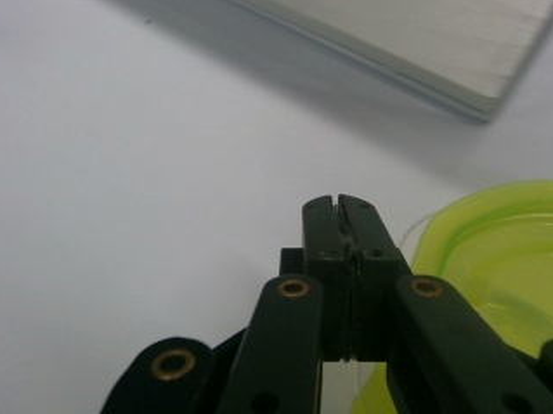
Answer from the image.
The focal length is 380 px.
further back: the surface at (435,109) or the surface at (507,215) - the surface at (435,109)
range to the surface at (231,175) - 186 mm
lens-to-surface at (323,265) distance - 80 mm
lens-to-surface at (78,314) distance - 163 mm
